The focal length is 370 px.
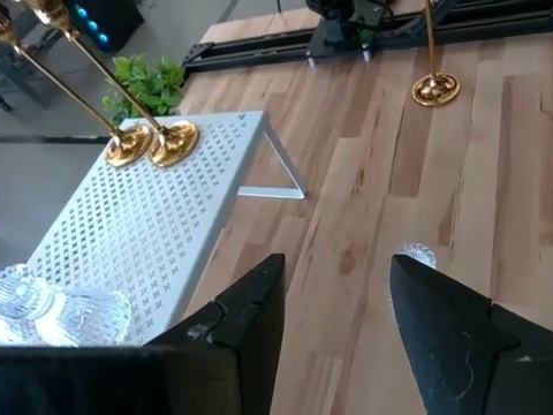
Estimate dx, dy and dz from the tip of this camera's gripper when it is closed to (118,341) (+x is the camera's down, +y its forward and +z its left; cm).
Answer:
(9.2, 21.1, 15.0)

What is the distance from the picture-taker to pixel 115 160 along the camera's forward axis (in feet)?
1.551

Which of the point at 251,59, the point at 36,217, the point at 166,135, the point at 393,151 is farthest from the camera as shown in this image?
the point at 36,217

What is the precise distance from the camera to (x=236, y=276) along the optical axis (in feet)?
1.648

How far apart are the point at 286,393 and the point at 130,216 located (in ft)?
0.825

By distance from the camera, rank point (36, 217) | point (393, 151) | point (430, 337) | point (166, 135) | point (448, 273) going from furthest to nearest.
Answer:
point (36, 217) > point (393, 151) > point (166, 135) > point (448, 273) > point (430, 337)

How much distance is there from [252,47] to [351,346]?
659mm

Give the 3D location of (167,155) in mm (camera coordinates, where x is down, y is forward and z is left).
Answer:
(-60, 436, 123)

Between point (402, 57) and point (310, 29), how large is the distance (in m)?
0.222

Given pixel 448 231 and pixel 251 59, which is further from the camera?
pixel 251 59

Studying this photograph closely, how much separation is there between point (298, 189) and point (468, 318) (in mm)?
462

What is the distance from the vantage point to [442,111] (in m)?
0.520

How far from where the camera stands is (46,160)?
282.4 cm

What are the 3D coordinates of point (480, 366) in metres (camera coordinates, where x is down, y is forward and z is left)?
(0.026, 0.057, -0.033)

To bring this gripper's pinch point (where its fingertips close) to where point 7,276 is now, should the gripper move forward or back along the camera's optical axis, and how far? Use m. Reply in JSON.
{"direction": "forward", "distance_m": 0.171}

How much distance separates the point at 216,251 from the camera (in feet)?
1.772

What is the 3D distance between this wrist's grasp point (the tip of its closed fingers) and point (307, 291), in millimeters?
351

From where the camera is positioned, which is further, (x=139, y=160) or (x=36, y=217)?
(x=36, y=217)

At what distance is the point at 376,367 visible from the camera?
14.63 inches

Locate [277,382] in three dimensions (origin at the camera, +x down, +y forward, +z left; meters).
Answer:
(0.190, 0.403, -0.001)

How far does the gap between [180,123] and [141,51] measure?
10.291 ft

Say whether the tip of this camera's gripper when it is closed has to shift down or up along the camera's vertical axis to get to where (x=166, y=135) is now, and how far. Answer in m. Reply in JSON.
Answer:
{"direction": "up", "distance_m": 0.105}

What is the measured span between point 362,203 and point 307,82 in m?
0.300

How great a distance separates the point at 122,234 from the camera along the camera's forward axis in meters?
0.398

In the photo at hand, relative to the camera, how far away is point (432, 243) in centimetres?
41.9

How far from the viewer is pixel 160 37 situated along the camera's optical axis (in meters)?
3.189

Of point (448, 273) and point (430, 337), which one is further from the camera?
point (448, 273)
